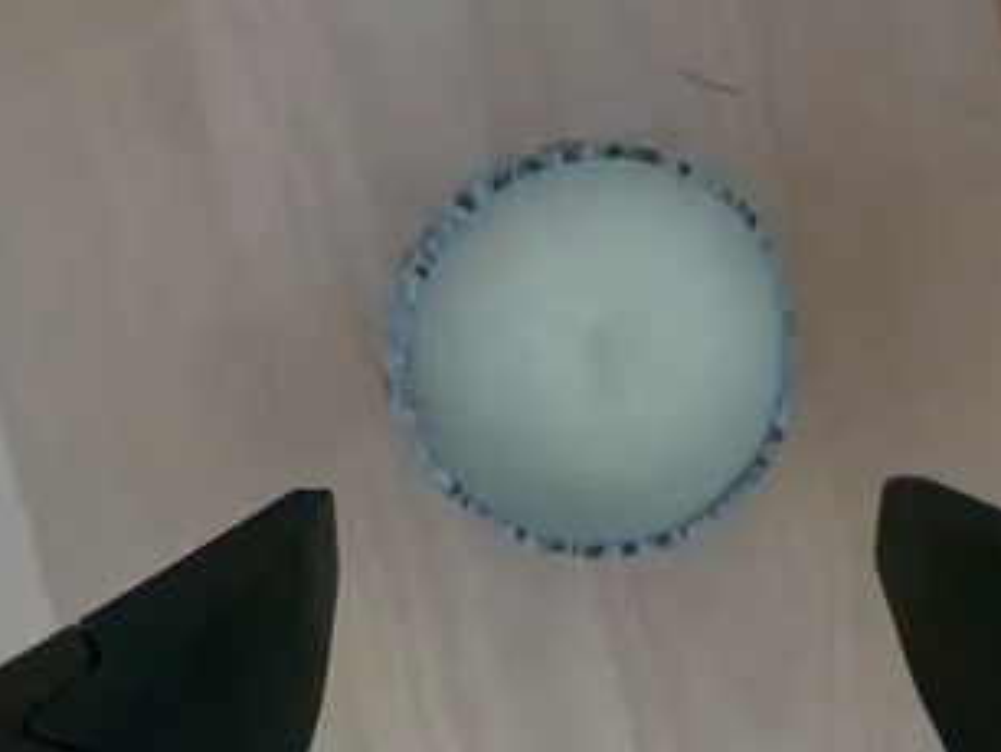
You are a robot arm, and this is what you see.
Work out how far the white tealight at pixel column 600, row 322 is from the camera's viewpoint.
Answer: 15.9 centimetres
Am I right that the white tealight at pixel column 600, row 322 is wider than 8 centimetres? Answer yes or no.
Answer: No
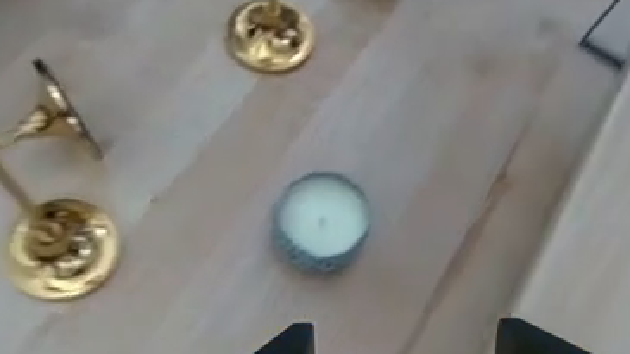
Work out how far the small tealight at pixel column 320, row 211 is from the camera's viewpoint.
Answer: 35.5 centimetres
Am I right that the small tealight at pixel column 320, row 211 is wider than 5 centimetres? Answer yes or no.
Answer: Yes
